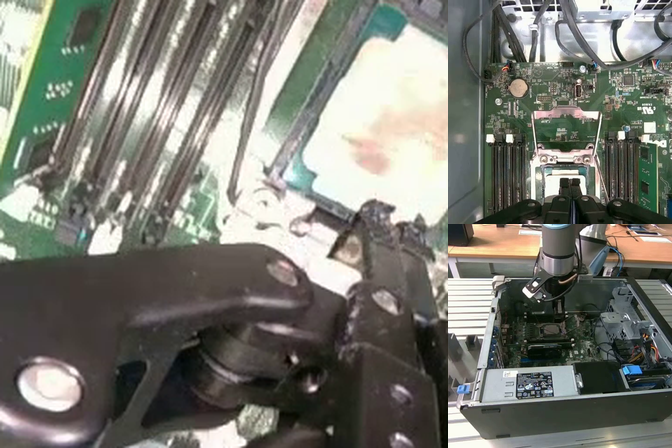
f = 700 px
Of the spot at (124, 420) and the cpu at (405, 126), nearest the camera position is the spot at (124, 420).
Seen from the camera, the spot at (199, 35) lies at a depth of 7in.
In the depth comparison of the spot at (135, 299) and the spot at (445, 99), the closer one is the spot at (135, 299).
The spot at (293, 396) has a depth from the camera of 4in.
In camera coordinates, the spot at (2, 302) has a depth of 3in.
Between the cpu at (405, 126) and the spot at (199, 35), the distance is 2in.
